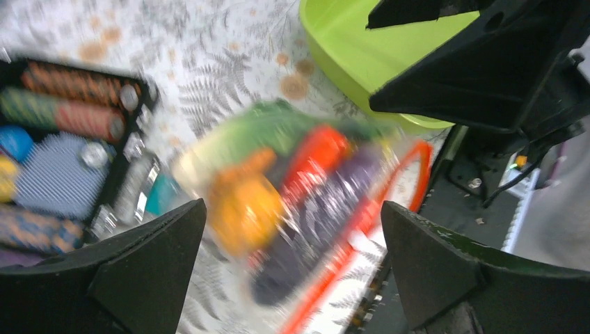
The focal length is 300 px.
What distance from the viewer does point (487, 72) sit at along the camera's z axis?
149 millimetres

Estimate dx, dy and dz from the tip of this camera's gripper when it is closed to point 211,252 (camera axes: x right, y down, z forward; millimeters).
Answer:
(-103, 84, 222)

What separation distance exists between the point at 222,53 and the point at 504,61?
0.417 metres

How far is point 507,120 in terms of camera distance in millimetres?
160

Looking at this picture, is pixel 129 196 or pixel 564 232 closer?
pixel 129 196

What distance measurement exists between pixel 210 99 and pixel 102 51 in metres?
0.190

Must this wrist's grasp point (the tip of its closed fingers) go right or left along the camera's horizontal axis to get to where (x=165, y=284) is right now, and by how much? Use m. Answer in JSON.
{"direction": "left", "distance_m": 0.044}

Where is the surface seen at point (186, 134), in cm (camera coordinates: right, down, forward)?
(-15.5, -5.0, 42.2)

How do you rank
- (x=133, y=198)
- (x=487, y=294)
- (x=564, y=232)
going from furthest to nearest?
(x=564, y=232) → (x=133, y=198) → (x=487, y=294)

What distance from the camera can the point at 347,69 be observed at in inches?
15.06

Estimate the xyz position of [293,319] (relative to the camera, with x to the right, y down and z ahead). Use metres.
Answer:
(-0.004, 0.177, 0.354)

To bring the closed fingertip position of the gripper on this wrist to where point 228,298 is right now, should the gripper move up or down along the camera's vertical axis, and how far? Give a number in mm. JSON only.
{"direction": "down", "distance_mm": 134}

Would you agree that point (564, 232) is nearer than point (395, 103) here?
No

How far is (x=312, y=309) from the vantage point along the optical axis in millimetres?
360

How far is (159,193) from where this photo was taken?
378mm

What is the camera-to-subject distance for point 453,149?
440 millimetres

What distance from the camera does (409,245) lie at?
0.368 ft

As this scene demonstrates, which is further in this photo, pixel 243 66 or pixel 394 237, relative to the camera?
pixel 243 66

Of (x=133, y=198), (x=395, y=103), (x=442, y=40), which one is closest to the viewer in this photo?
(x=395, y=103)

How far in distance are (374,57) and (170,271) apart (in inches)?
18.67

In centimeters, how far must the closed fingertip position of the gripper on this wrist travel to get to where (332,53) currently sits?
29.8

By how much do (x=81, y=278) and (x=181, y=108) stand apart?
0.406m

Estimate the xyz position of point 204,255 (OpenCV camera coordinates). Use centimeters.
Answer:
(-11.5, 10.5, 37.0)

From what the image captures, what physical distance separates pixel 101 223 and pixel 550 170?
0.617 meters

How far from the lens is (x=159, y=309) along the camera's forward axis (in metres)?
0.100

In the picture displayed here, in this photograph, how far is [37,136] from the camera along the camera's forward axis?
0.387 metres

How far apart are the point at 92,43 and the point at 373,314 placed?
0.564m
